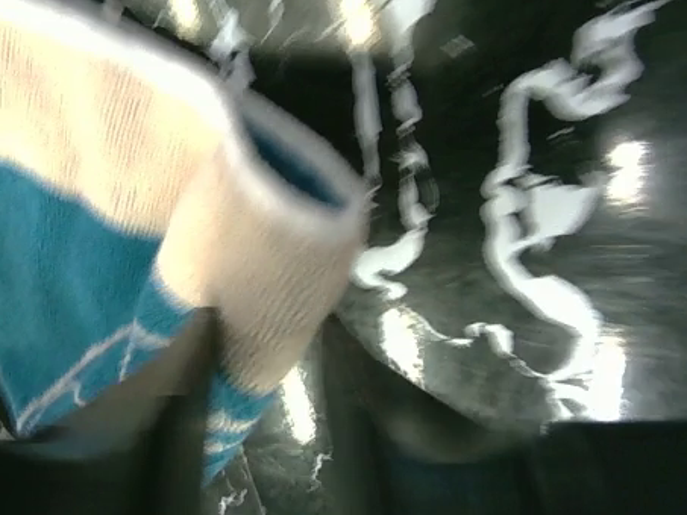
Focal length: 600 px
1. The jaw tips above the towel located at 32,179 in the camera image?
No.
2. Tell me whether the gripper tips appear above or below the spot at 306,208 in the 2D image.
Below.
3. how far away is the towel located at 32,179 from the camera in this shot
182 millimetres.
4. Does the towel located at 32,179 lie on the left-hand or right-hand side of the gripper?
Left.
